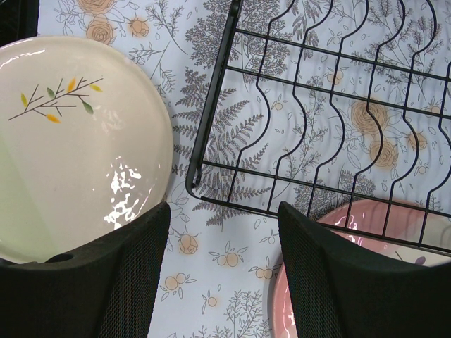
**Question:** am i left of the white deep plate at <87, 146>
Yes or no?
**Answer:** No

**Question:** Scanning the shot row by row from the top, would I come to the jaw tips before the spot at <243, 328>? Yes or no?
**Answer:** Yes.

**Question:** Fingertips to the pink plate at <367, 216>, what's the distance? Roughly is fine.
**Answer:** Right now, the pink plate at <367, 216> is 7 inches from the gripper tips.

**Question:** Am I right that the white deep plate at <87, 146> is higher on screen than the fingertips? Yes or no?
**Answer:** Yes.

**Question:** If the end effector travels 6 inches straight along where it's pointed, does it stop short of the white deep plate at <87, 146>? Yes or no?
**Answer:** No

